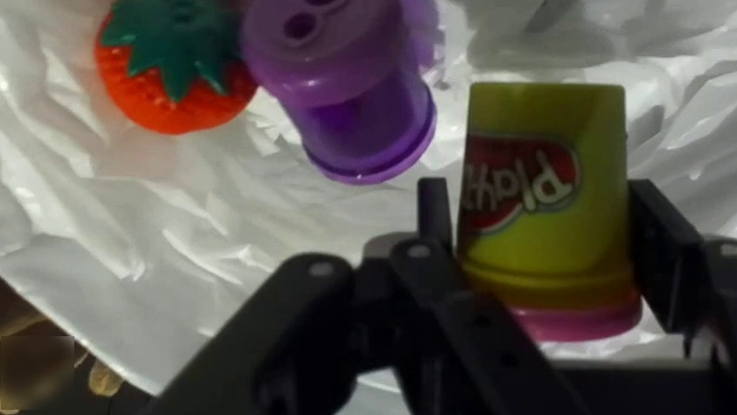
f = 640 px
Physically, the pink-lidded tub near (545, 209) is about 5 cm in length.
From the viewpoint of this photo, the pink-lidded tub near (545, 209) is 14 cm away.
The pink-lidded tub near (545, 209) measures 4 cm across.
